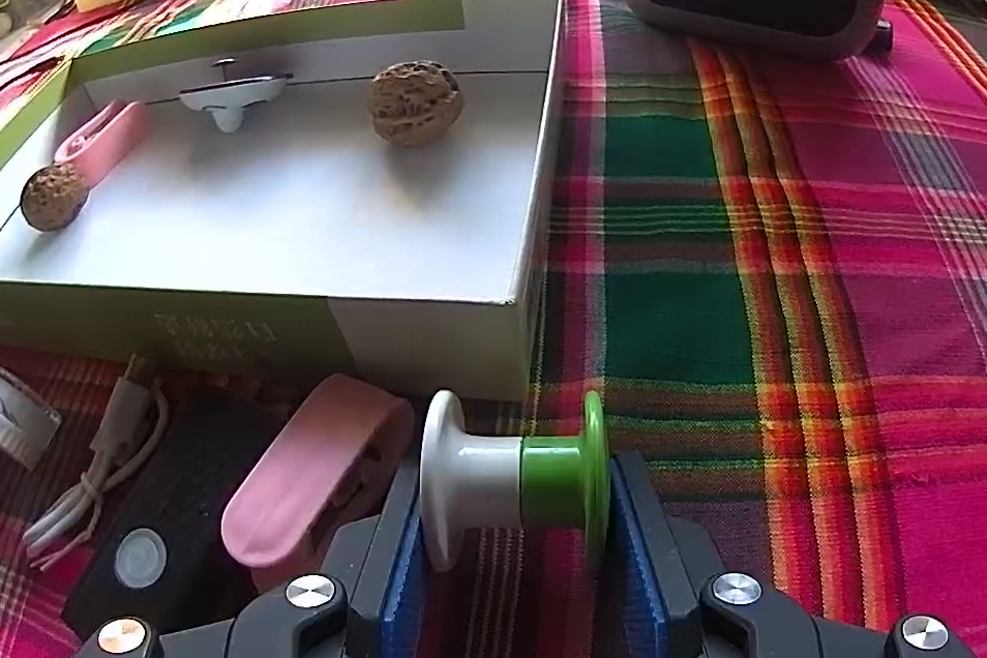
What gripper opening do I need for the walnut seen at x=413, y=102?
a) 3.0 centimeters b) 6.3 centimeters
a

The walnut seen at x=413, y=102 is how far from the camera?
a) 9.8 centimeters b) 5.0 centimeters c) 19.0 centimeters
c

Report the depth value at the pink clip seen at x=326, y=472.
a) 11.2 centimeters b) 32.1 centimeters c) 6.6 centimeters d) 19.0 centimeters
a

